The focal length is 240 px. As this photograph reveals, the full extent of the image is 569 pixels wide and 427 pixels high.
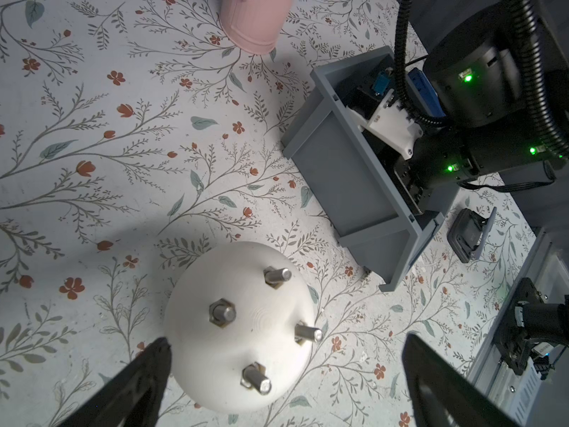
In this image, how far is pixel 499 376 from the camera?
15.98 inches

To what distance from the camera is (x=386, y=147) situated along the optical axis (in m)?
0.270

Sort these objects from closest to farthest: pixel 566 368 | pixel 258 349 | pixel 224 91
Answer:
pixel 258 349 < pixel 224 91 < pixel 566 368

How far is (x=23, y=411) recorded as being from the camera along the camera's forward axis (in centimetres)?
17.5

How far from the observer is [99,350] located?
0.661ft

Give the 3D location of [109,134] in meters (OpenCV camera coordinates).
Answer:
(-0.184, -0.078, 0.250)

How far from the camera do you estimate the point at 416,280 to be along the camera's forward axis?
15.13 inches

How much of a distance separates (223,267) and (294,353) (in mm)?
71

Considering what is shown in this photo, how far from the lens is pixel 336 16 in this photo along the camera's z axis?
0.493 meters

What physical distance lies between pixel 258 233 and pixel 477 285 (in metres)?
0.434

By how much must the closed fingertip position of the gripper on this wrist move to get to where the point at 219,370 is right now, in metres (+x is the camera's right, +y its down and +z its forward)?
(-0.038, 0.037, 0.047)

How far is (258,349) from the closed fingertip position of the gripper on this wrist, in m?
0.059

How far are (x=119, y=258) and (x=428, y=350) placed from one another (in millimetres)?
250

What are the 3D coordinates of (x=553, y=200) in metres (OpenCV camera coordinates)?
(0.672, -0.030, 0.599)

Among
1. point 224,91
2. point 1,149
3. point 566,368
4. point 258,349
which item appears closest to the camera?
point 258,349

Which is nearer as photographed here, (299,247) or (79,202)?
(79,202)

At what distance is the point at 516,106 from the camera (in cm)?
17.7

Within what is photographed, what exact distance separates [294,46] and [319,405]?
493 mm

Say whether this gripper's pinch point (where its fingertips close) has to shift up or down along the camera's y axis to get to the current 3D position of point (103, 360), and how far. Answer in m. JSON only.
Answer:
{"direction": "down", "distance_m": 0.066}

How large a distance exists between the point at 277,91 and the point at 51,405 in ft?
1.315

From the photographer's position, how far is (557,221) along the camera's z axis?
0.611 m

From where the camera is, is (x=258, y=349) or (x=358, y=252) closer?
(x=258, y=349)

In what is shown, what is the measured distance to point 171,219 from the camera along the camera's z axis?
0.254 m

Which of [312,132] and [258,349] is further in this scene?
[312,132]

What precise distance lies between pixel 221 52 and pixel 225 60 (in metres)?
0.013

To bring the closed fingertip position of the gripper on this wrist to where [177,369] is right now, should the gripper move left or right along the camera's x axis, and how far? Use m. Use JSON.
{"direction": "left", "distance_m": 0.068}

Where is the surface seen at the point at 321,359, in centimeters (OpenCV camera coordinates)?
(4.3, 16.1, 28.2)
